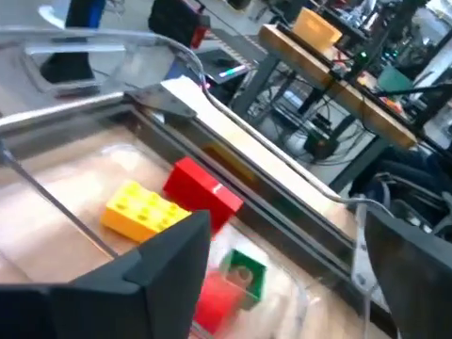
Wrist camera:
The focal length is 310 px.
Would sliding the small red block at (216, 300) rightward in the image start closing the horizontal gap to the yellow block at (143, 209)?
no
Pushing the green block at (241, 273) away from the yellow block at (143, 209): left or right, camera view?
right
